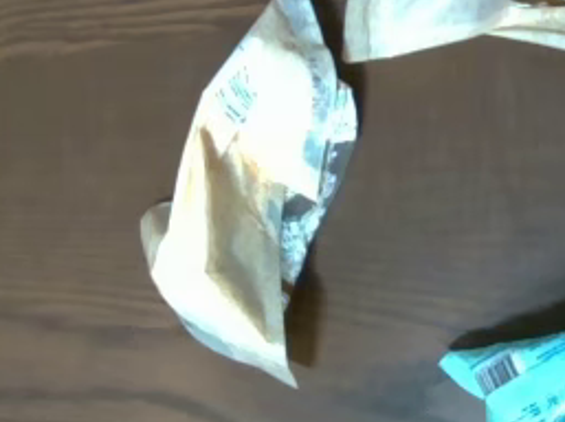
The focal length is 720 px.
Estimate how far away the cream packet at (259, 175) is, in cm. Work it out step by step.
True span ≈ 8.7 cm
Edge pixels: (184, 157), (333, 193)
Apparent span = √((333 - 184)² + (193 - 157)²) = 153 px
Distance = focal length · true span / apparent span = 720 · 8.7 / 153 = 40.9 cm
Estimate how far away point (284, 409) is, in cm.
41.9
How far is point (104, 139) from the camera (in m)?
0.485
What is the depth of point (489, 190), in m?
0.369
